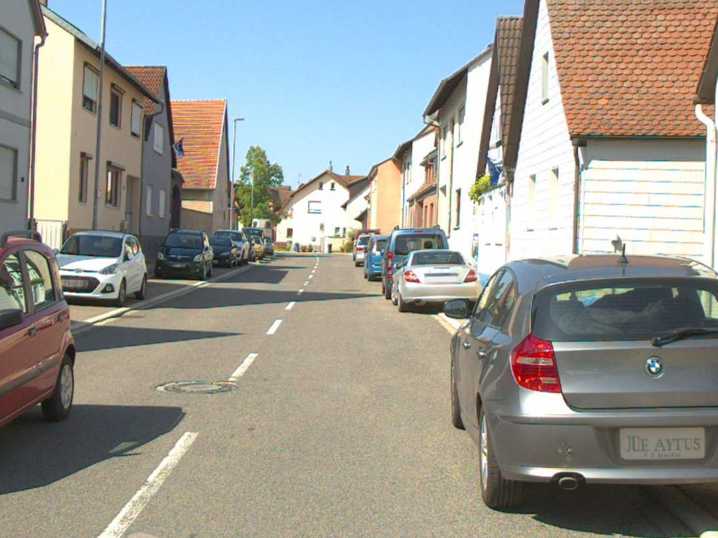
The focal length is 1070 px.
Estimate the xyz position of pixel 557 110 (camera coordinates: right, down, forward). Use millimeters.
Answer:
(4031, -3073, 21788)

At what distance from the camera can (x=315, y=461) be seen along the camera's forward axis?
7.66 m

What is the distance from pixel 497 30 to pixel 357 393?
21.4 meters

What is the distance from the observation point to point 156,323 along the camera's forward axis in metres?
19.4

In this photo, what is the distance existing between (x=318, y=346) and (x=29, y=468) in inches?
340

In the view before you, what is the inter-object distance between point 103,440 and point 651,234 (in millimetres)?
12922

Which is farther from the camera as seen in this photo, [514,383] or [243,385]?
[243,385]

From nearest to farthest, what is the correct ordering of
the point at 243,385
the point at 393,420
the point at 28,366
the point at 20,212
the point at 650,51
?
the point at 28,366, the point at 393,420, the point at 243,385, the point at 650,51, the point at 20,212

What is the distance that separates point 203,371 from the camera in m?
12.6

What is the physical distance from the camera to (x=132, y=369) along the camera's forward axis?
12603 mm

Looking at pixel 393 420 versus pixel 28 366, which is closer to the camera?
pixel 28 366

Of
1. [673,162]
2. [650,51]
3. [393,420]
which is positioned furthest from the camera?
[650,51]

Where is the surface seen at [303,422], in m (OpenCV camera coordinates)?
(-0.48, 1.26, 9.23)

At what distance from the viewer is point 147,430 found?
8778 mm

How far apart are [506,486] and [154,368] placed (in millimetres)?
7357

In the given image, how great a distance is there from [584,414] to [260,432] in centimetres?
361

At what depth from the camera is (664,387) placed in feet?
18.8

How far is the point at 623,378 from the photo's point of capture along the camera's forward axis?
5769mm

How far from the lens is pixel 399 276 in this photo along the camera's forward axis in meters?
22.6

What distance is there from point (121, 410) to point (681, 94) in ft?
43.9

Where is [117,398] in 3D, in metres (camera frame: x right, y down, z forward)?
(-2.32, 1.19, 10.22)

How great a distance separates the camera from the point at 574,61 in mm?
20401
